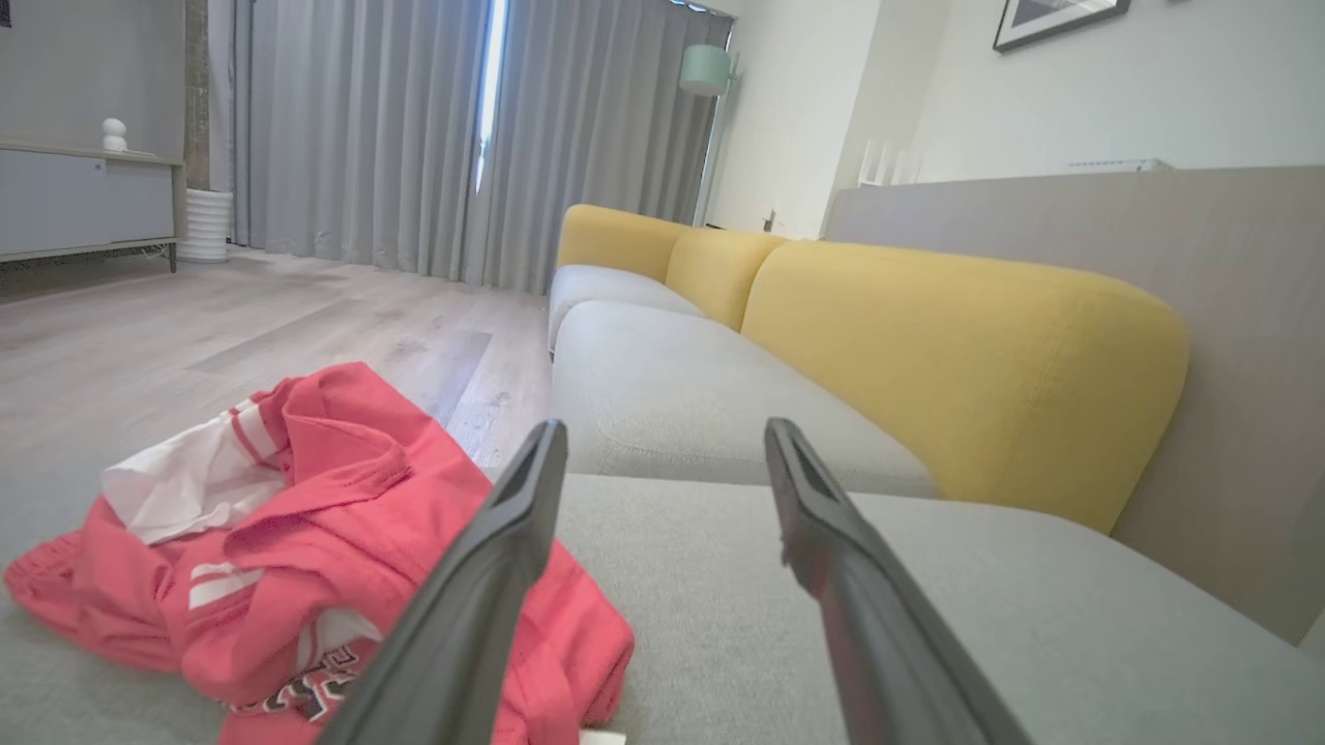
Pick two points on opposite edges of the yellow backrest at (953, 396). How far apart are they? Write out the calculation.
Physical size ~ 39.7 cm
Edge pixels: (935, 480), (983, 259)
Size in pixels = sqrt((983 - 935)**2 + (480 - 259)**2) = 226 px
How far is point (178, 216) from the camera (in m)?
2.16
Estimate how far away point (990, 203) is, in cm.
118.9
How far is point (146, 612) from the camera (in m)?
0.19
